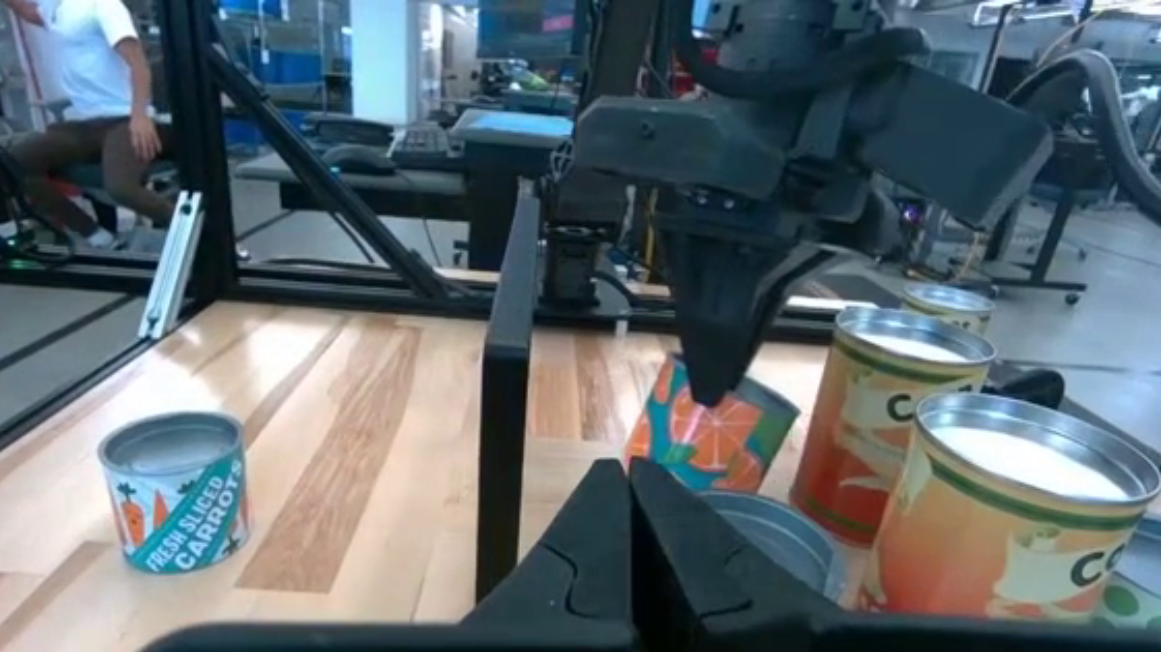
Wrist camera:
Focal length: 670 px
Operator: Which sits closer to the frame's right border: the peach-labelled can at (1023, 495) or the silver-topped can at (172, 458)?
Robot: the peach-labelled can
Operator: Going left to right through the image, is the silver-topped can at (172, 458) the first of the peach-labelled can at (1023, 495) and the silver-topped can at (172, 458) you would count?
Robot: yes
